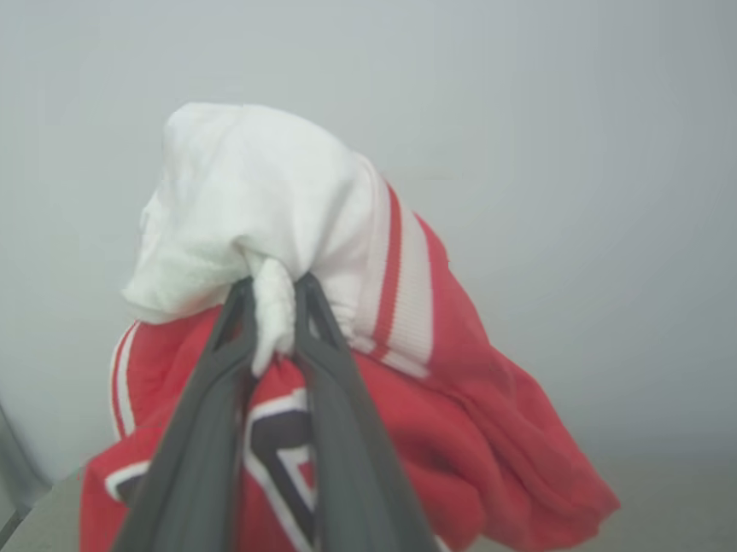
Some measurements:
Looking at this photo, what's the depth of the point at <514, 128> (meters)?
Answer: Approx. 0.45 meters.
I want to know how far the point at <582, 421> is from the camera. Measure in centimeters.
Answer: Approx. 61 centimeters.
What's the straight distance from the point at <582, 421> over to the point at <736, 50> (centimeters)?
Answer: Approx. 45 centimeters.
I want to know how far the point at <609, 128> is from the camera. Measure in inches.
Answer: Approx. 18 inches.
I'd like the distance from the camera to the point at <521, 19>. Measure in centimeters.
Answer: Approx. 41 centimeters.
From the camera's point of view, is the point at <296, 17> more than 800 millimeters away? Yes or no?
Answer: No.
